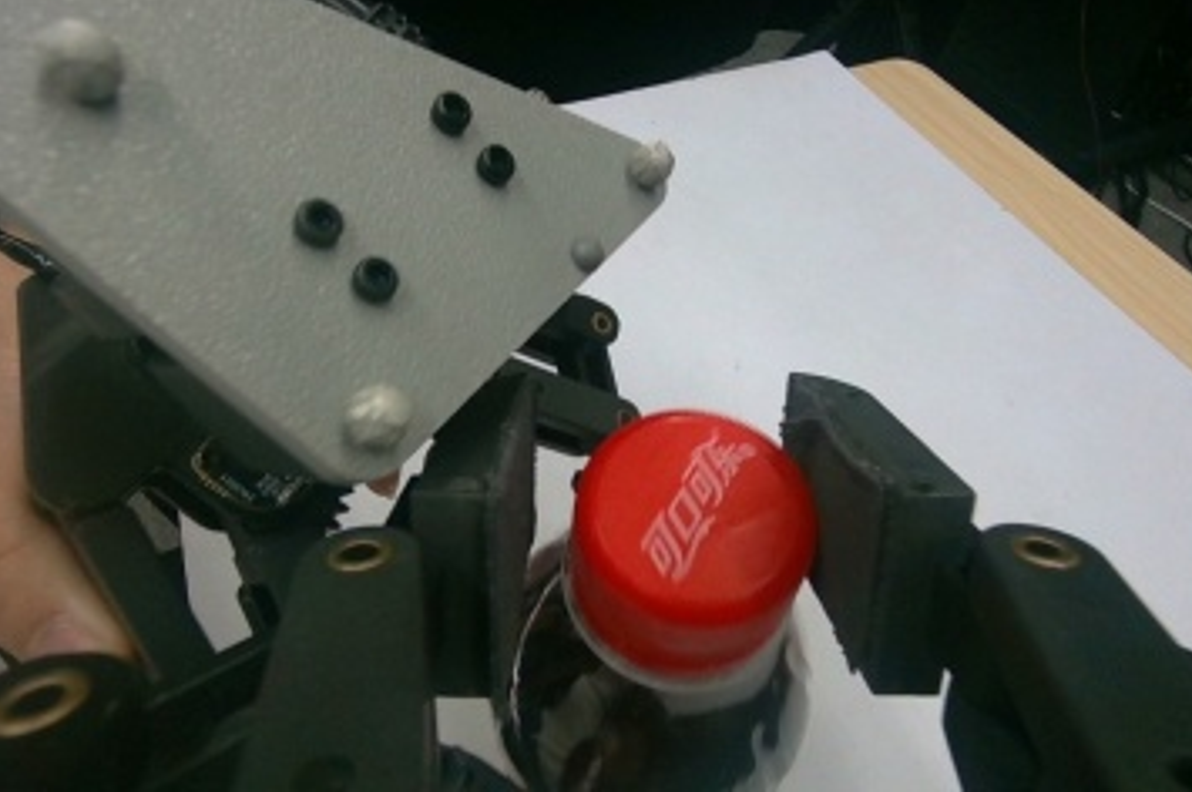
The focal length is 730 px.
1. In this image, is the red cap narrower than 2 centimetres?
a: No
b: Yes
a: No
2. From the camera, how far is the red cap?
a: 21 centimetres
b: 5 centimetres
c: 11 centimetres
c: 11 centimetres
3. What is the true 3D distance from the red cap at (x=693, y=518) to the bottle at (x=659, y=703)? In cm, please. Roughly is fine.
3 centimetres
